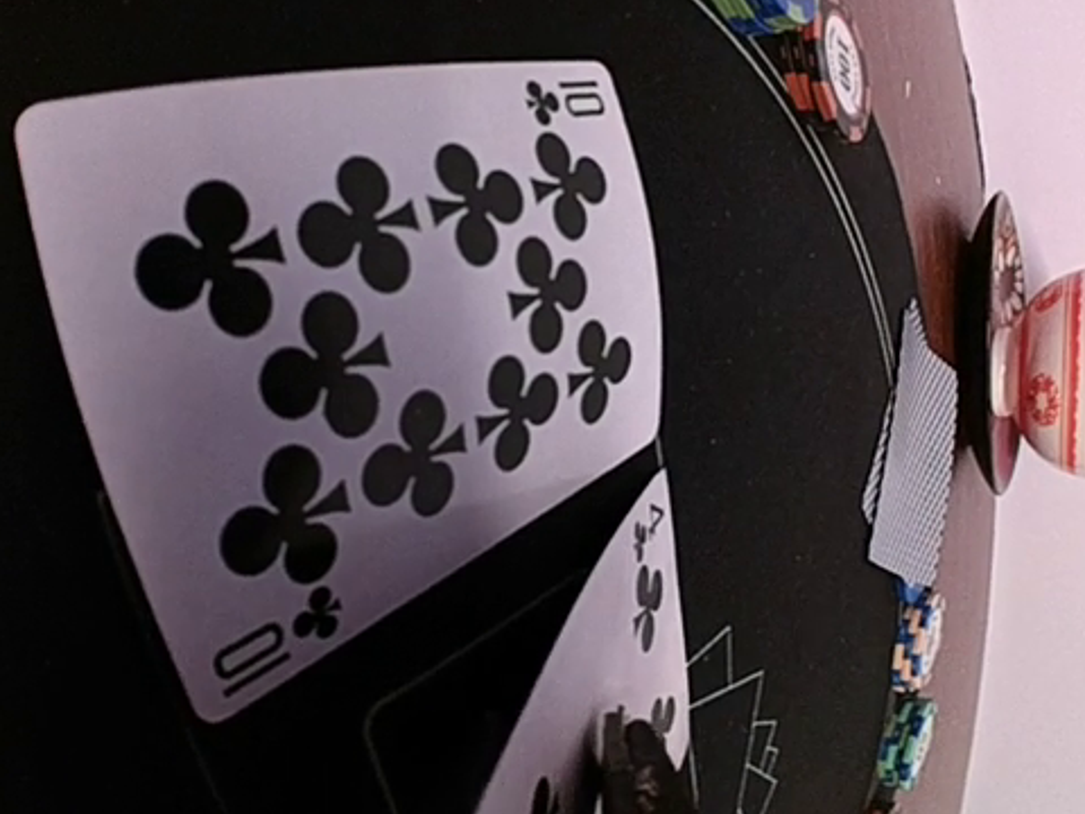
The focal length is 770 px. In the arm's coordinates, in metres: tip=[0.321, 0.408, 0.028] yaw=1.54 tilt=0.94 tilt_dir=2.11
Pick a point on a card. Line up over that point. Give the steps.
Card: at (353, 297)
Going straight down, the gripper lands at: (505, 731)
Gap right in the picture ≈ -0.026 m
Gap up in the picture ≈ 0.059 m
Picture right, in the arm's axes = (cos(yaw), sin(yaw)) = (cos(1.54), sin(1.54)) = (0.031, 1.000)
Picture up, in the arm's axes = (-sin(yaw), cos(yaw)) = (-1.000, 0.031)
Move = gap right × picture right + gap up × picture up = -0.026 × (0.031, 1.000) + 0.059 × (-1.000, 0.031) = (-0.060, -0.024) m
New position = tip + move = (0.321, 0.408) + (-0.060, -0.024) = (0.261, 0.384) m
Length of the move = √((-0.060)² + (-0.024)²) = 0.065 m
Already lined up (within 0.02 m)? 0.065 ≥ 0.02, so no
